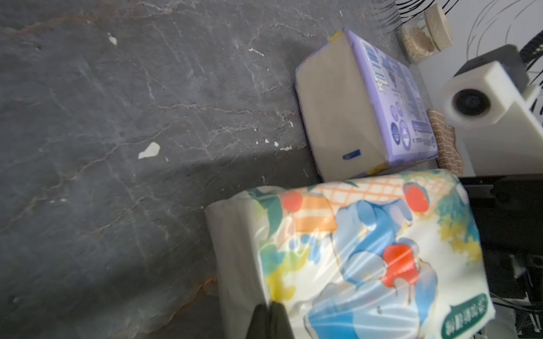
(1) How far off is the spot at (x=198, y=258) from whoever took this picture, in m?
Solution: Maybe 0.12 m.
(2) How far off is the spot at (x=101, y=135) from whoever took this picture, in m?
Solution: Maybe 0.11 m.
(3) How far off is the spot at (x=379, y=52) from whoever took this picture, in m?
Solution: Maybe 0.21 m.
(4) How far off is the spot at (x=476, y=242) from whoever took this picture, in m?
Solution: Maybe 0.16 m.
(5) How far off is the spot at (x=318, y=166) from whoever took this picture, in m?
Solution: Maybe 0.20 m.
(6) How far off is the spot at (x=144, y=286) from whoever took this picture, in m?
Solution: Maybe 0.11 m.
